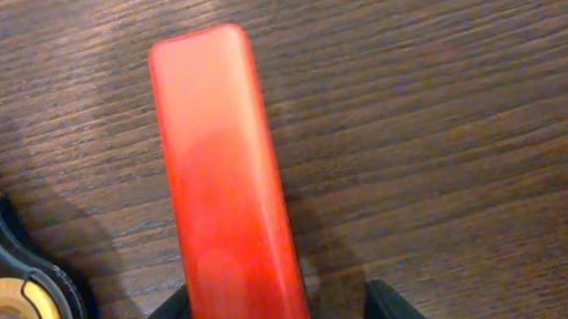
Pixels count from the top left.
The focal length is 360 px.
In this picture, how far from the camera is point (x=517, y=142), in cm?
About 10.2 centimeters.
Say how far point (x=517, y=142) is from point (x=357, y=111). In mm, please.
About 47 millimeters.
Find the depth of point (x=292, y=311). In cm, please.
About 6.5 centimeters.
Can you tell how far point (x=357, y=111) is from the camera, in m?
About 0.106 meters.
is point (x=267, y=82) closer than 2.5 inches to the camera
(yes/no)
No.
